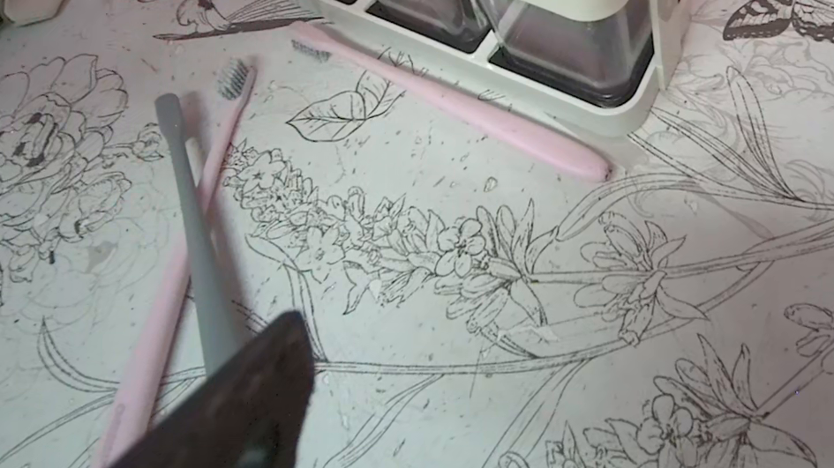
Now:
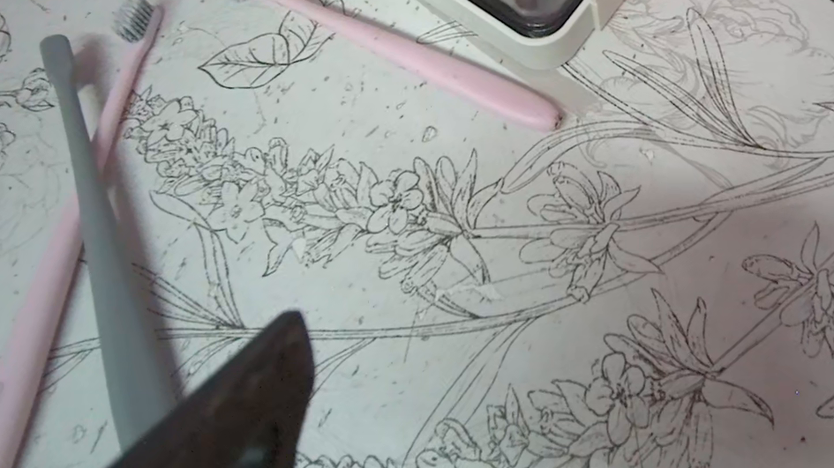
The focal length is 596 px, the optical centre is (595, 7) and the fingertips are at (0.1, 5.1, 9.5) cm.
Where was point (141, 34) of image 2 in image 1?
[238, 93]
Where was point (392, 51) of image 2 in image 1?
[456, 107]
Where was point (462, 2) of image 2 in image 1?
[526, 81]
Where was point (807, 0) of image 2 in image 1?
out of view
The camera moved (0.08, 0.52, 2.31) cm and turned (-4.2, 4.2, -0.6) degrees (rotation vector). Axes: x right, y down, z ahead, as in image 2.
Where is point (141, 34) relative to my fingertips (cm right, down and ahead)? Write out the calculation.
Match in image 1: (238, 93)
Lens distortion: small
Corrected for the turn = (238, 93) rotated by (4.2, -4.2, 0.6) degrees = (178, 48)
Shift in x = 178 − 141 = 37 px
Pixels from centre = 178 − 595 = -417 px
Depth = (focal length × move right − pixels from centre × move ahead) / shift = (596 × 0.08 − (-417) × 2.31) / 37 = (47.68 − (-963.27)) / 37 = 1010.95 / 37 = 27.3 cm
Right of the camera = (x − centre x) × depth / focal length = (141 − 595) × 27.3 / 596 = -20.8 cm
Down from the camera = (y − centre y) × depth / focal length = (34 − 7) × 27.3 / 596 = 1.2 cm
From the fingertips = (right, down, depth) − fingertips = (-20.8, 1.2, 27.3) − (0.1, 5.1, 9.5) = (-20.9, -3.9, 17.8) cm
Would the fingertips close on that exact spot? no
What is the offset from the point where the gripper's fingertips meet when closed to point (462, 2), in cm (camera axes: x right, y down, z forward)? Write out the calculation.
Match in image 1: (526, 81)
Lens distortion: small, but non-square pixels can throw off triangulation
Depth ≈ 24.8 cm
Right of the camera = (x − centre x) × depth / focal length = (462 − 595) × 24.8 / 596 = -5.5 cm
Down from the camera = (y − centre y) × depth / focal length = (2 − 7) × 24.8 / 596 = -0.2 cm
From the fingertips = (right, down, depth) − fingertips = (-5.5, -0.2, 24.8) − (0.1, 5.1, 9.5) = (-5.6, -5.3, 15.3) cm
Would the fingertips close on that exact spot? no
